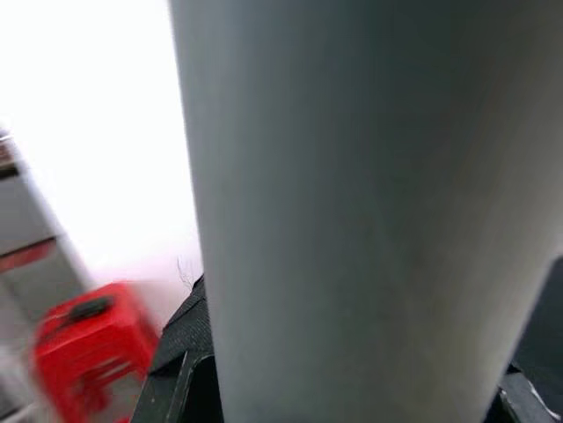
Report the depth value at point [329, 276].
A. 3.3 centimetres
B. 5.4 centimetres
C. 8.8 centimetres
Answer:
B.
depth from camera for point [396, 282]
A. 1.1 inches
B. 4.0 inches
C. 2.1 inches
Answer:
C.
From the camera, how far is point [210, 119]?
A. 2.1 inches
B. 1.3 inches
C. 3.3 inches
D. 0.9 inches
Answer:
A.
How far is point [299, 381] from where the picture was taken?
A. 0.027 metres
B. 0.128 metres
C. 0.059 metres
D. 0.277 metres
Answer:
C.
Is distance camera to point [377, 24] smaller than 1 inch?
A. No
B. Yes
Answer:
A.
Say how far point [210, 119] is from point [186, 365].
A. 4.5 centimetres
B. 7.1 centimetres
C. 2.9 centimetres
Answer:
A.
